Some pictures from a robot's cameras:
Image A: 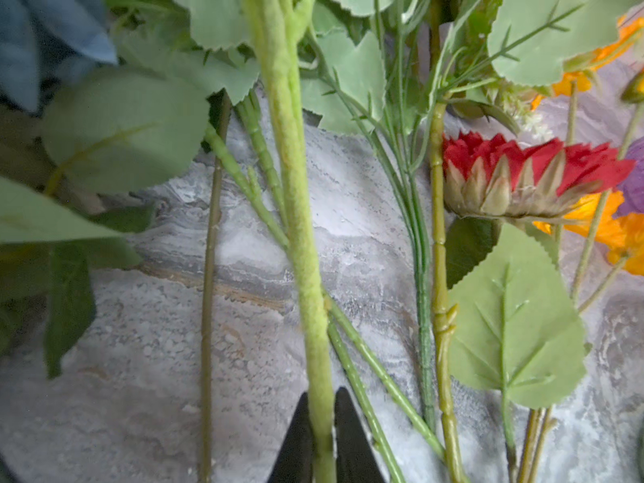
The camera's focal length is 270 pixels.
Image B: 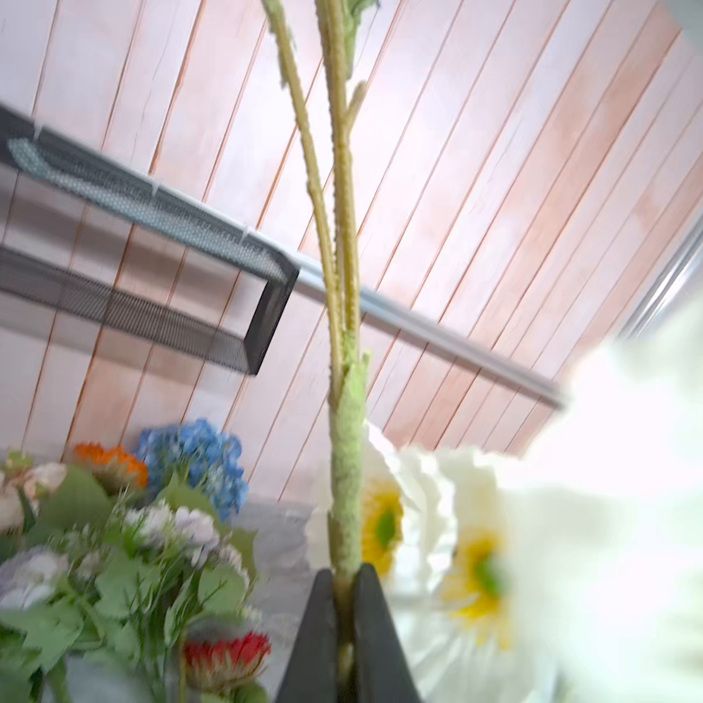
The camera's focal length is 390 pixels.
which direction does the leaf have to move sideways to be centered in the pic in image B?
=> right
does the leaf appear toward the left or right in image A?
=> right
